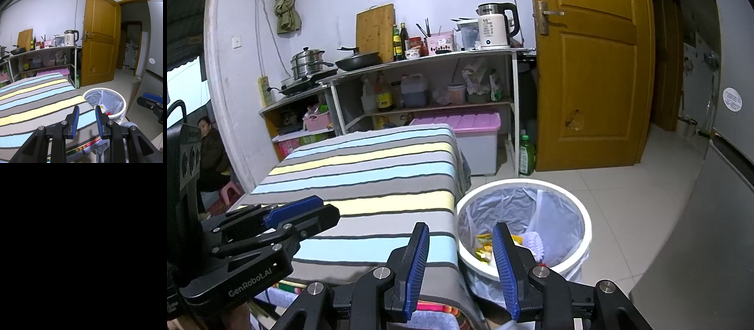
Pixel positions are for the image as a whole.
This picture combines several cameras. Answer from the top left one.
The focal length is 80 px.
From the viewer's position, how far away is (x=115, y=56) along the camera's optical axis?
145.9cm

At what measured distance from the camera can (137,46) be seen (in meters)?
2.637

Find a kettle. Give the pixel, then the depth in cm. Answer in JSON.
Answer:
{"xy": [70, 39], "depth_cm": 90.8}

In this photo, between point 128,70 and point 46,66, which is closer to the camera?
point 46,66

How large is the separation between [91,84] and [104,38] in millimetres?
915

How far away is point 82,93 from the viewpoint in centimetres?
123.0

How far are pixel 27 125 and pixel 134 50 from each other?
4.121 metres

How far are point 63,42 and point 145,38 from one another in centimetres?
231.4

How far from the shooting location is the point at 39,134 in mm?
53

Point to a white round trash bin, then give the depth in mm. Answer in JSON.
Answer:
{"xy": [123, 101], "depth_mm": 371}

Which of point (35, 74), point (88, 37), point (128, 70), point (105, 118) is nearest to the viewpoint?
point (105, 118)

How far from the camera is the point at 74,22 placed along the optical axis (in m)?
1.171

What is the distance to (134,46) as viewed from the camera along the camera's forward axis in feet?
8.796

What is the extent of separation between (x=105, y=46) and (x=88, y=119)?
1.326 m

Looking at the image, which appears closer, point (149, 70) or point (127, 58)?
point (149, 70)

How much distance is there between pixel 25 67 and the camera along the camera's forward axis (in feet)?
3.439

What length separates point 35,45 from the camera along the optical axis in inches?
41.45

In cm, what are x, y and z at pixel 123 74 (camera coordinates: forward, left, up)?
(223.4, -136.5, 26.1)

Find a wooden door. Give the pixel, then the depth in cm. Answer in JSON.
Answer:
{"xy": [99, 50], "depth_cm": 123.3}

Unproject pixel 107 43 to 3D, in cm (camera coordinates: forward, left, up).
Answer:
(124.1, -46.2, 70.4)
